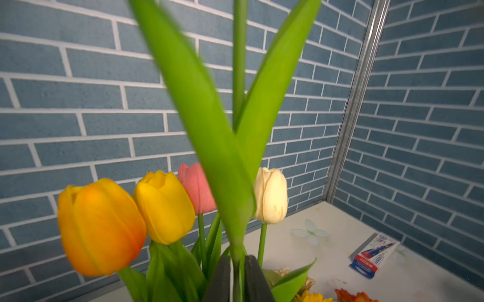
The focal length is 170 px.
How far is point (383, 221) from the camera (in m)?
0.592
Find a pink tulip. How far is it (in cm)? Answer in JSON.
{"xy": [192, 177], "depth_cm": 13.2}
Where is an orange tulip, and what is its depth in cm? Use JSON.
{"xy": [101, 223], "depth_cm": 8.3}
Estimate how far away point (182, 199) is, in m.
0.116
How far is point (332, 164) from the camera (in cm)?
68.7
